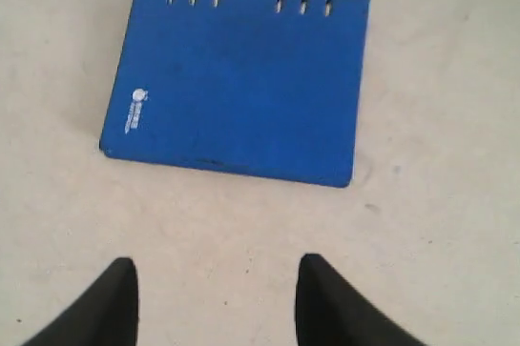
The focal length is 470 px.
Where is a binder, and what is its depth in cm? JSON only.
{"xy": [238, 83], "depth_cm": 36.0}
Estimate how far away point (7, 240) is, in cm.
36.0
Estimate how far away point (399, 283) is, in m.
0.32
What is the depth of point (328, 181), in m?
0.34
